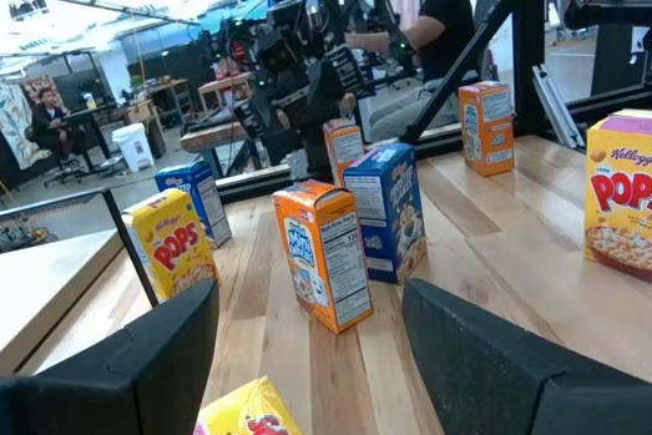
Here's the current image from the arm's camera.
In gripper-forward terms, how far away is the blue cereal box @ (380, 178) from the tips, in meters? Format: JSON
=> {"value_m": 0.254}
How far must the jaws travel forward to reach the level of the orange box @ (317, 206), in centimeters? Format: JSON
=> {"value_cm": 20.6}
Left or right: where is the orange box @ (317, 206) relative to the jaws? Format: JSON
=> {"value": "right"}
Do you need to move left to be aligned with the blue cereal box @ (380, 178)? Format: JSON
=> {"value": false}
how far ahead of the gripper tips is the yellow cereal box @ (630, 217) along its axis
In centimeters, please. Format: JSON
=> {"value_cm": 20.2}
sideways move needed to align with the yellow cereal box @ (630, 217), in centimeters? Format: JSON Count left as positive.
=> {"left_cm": -26.5}
